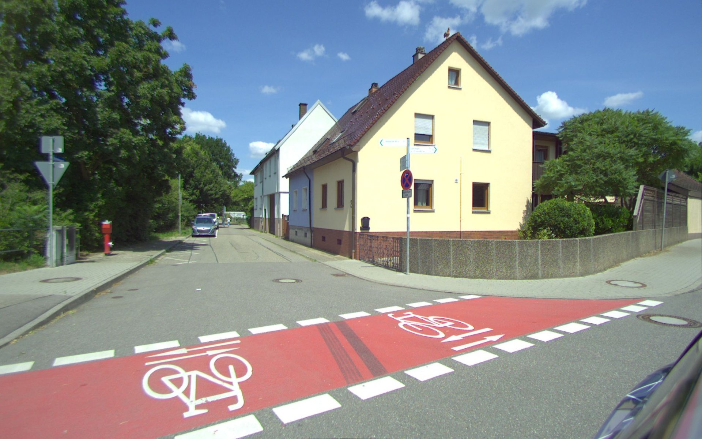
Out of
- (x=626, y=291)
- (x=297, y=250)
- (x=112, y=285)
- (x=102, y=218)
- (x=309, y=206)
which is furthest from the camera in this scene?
(x=309, y=206)

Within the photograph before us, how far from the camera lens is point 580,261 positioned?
9.01m

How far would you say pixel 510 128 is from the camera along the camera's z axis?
16878mm

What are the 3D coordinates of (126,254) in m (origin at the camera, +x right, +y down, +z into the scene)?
(-8.30, 1.44, 13.72)

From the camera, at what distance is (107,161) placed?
623 inches

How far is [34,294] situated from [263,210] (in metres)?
30.4

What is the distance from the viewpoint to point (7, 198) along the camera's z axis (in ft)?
36.8

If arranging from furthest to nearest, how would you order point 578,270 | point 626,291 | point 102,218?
1. point 102,218
2. point 578,270
3. point 626,291

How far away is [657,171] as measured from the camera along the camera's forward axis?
666 inches

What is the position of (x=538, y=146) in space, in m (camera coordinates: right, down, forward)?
(10.90, -3.78, 20.64)

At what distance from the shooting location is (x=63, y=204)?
582 inches

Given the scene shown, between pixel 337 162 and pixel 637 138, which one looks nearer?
pixel 637 138

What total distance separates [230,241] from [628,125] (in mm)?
21080

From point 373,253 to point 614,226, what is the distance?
27.7 feet

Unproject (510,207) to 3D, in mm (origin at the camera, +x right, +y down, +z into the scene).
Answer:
(7668, -340, 16919)

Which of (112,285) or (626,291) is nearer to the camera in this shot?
(626,291)

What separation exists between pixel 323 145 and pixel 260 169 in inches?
787

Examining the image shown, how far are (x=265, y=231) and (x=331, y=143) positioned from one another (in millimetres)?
18206

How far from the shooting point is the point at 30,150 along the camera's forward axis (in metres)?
12.2

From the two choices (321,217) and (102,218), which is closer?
(102,218)

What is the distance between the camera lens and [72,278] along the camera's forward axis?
27.0ft

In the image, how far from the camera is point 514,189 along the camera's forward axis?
1695cm

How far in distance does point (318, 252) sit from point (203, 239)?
1210 cm
